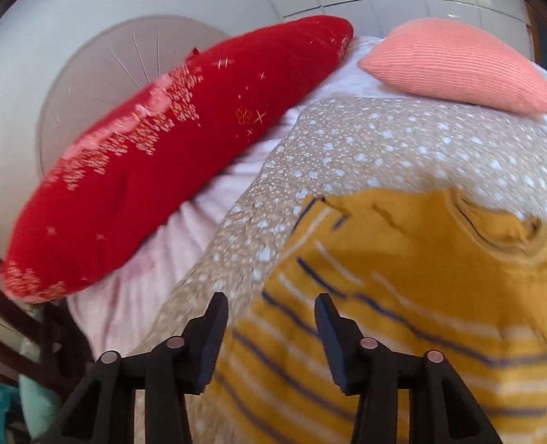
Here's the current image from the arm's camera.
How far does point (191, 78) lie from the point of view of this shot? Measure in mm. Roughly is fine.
336
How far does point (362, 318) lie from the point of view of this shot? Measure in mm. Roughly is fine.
147
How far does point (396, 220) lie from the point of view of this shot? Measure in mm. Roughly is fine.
199
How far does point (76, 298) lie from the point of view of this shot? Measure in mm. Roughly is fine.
388
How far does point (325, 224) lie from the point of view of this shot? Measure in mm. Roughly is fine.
228
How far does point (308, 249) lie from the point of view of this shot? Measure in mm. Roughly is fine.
217
